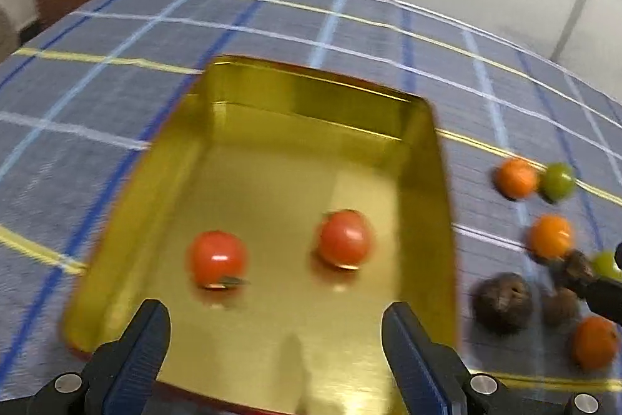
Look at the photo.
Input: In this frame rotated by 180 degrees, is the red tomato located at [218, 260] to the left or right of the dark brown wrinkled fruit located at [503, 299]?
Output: right
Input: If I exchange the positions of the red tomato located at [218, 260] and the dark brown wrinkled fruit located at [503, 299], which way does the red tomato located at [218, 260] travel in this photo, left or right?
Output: right
